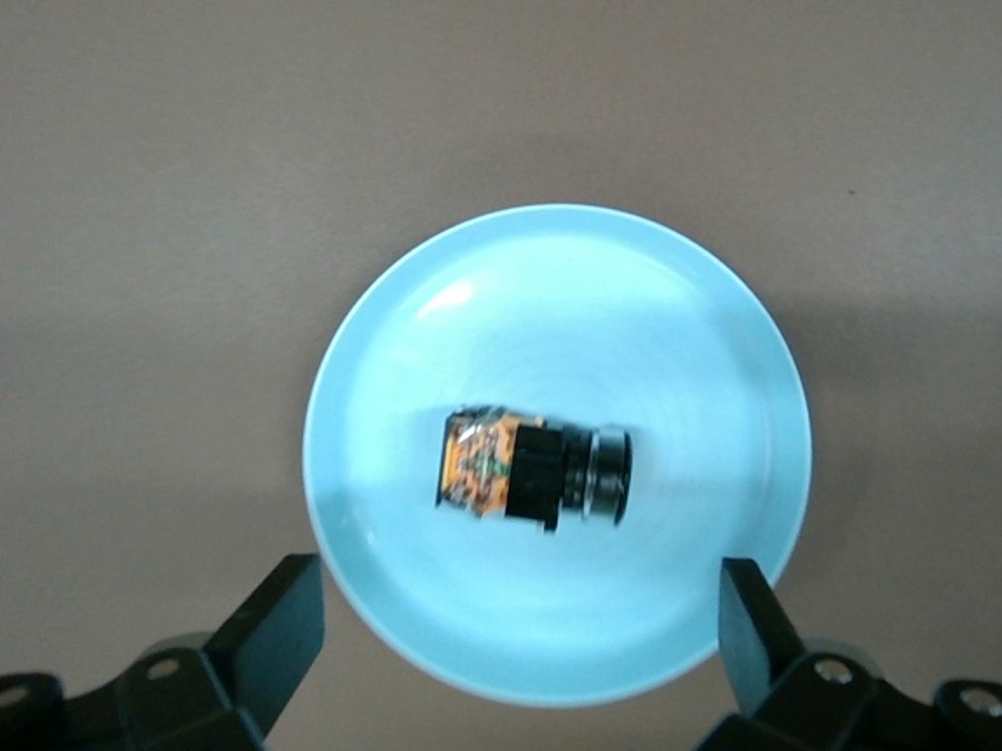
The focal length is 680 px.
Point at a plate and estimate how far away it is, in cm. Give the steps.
Position in the image: (401, 370)
Edges: (388, 643), (723, 264)
Apparent size = sqrt((723 - 388)^2 + (643 - 264)^2) = 506 px
Actual size ≈ 18.6 cm
Distance from the camera = focal length * actual size / apparent size = 680 * 18.6 / 506 = 25.0 cm
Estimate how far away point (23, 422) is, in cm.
25.9
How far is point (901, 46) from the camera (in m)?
0.26
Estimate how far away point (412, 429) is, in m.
0.26
